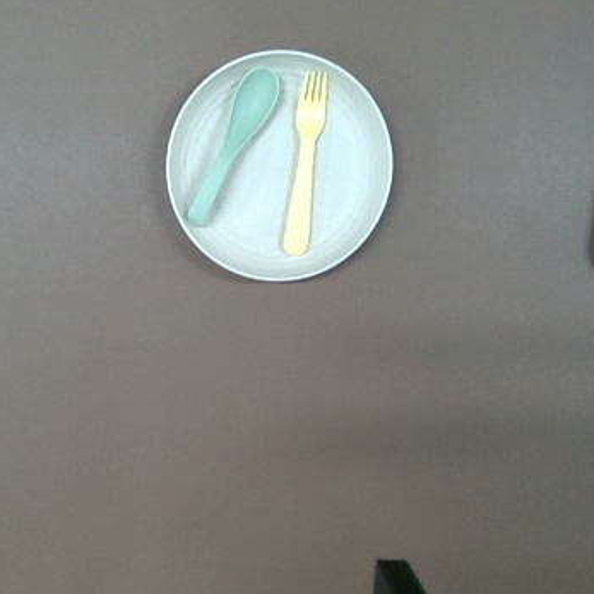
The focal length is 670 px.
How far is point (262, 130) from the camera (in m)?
0.602
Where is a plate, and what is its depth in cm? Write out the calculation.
Location: (355, 160)
Edge pixels: (228, 267), (330, 62)
Size in pixels = √((330 - 228)² + (267 - 62)²) = 229 px
True size ≈ 20.1 cm
Distance = focal length × true size / size in pixels = 670 × 20.1 / 229 = 58.8 cm
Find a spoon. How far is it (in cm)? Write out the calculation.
Location: (259, 89)
Edge pixels: (205, 225), (266, 69)
Size in pixels = √((266 - 205)² + (225 - 69)²) = 168 px
True size ≈ 14.6 cm
Distance = focal length × true size / size in pixels = 670 × 14.6 / 168 = 58.2 cm
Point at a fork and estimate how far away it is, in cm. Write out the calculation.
Location: (315, 86)
Edge pixels: (296, 256), (315, 72)
Size in pixels = √((315 - 296)² + (256 - 72)²) = 185 px
True size ≈ 16.2 cm
Distance = focal length × true size / size in pixels = 670 × 16.2 / 185 = 58.7 cm
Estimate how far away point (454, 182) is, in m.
0.609
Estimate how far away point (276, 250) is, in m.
0.617
